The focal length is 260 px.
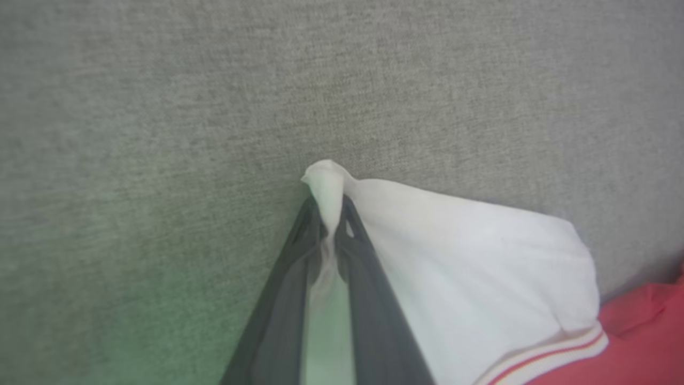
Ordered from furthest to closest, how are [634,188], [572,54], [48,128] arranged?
[634,188] > [572,54] > [48,128]

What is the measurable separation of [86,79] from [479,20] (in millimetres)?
120

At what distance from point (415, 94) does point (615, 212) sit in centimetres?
12.4

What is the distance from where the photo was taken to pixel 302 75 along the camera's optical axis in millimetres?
77

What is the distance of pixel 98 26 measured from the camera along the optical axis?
2.52 inches

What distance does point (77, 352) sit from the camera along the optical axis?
72 millimetres

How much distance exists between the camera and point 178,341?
3.10 inches

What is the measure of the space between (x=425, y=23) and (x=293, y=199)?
7.1 cm

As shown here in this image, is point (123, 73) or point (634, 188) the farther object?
point (634, 188)

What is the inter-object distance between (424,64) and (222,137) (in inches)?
2.66

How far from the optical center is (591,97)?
107 mm

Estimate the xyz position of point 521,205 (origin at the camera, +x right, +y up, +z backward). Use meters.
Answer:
(0.074, -0.009, -0.105)

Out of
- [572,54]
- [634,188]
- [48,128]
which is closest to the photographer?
[48,128]

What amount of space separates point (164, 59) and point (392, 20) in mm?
67

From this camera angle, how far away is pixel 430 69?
87 millimetres

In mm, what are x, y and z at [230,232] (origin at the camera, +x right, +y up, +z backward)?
(-33, -15, -78)

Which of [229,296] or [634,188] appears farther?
[634,188]

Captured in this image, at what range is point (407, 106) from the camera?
86 mm

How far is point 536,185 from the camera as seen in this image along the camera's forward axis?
0.345 feet

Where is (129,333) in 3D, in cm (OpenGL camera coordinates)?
(-6.3, -4.5, -7.5)

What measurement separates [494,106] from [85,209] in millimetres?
132

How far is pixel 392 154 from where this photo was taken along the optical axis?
88 mm
